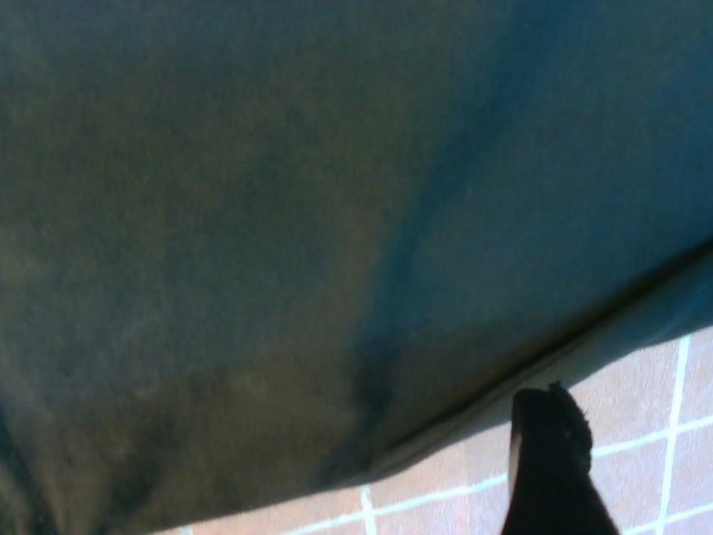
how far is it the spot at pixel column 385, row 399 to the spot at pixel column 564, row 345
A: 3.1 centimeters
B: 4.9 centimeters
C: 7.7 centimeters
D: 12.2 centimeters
B
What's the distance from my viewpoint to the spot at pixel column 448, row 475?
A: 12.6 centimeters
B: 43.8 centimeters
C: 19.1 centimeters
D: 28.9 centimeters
C
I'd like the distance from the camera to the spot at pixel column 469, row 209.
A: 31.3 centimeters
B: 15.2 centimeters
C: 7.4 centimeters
B
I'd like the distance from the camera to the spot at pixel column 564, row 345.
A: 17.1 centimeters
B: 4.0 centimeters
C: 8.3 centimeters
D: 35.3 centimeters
A
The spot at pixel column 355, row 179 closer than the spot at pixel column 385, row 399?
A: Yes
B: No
A
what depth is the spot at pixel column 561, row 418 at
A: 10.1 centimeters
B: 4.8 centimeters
A
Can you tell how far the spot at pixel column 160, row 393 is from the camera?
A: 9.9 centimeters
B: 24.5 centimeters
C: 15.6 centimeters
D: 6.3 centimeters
C
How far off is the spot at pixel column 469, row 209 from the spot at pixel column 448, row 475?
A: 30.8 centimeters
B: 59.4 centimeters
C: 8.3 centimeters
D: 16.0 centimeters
C
